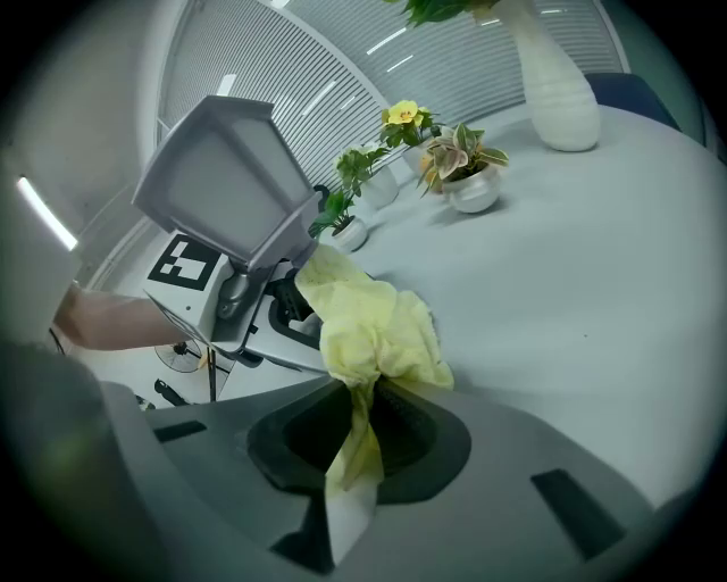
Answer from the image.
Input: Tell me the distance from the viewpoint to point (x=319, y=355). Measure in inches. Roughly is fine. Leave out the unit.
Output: 5
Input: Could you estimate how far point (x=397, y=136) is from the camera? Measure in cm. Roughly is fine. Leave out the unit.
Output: 26
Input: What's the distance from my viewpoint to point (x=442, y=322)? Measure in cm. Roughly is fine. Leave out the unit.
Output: 12
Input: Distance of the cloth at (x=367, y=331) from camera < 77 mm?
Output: No
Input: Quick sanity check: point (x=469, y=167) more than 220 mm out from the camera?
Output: No
